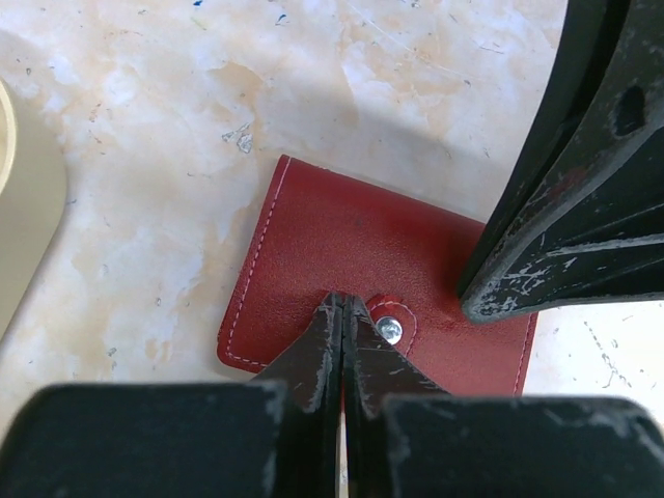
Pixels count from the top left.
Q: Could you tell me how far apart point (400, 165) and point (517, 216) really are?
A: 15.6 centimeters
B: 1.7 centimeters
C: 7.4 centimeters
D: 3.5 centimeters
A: C
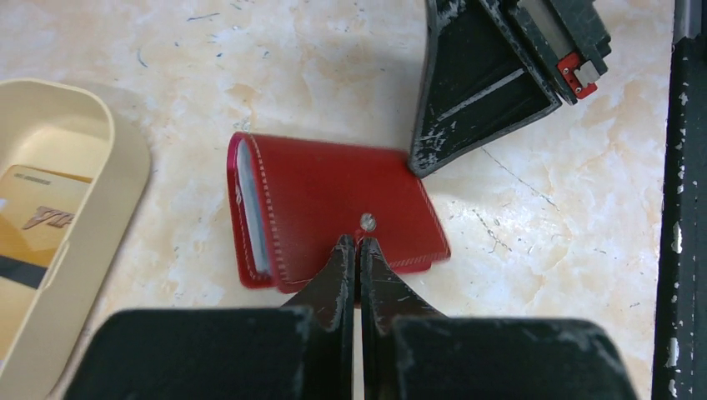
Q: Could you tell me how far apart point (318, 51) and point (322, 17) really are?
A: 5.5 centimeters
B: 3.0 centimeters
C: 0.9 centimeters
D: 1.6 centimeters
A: B
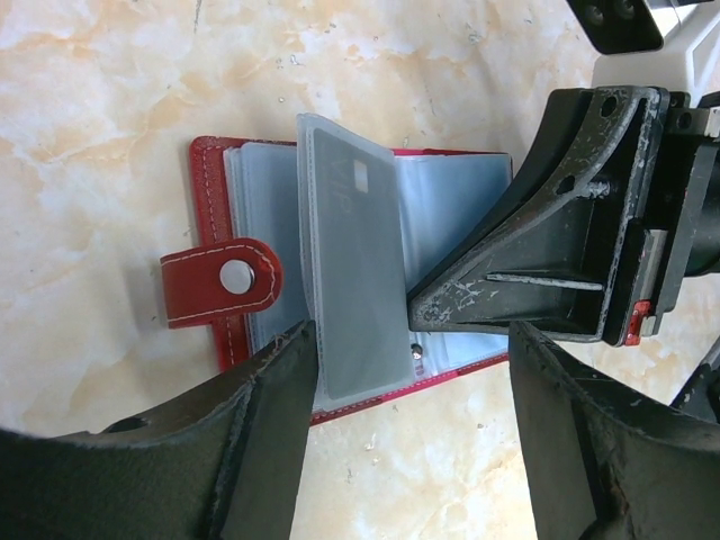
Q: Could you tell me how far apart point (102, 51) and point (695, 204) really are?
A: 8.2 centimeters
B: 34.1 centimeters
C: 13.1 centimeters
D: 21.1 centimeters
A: D
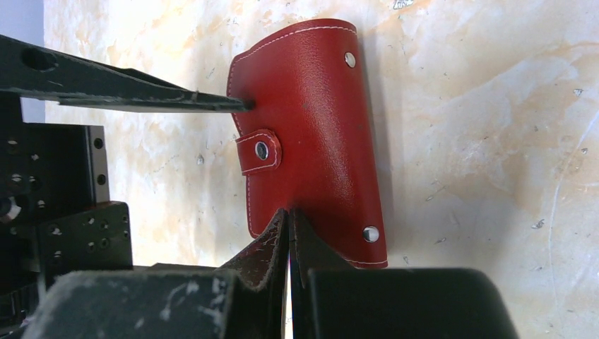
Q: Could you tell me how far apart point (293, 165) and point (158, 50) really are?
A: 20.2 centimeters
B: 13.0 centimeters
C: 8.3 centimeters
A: A
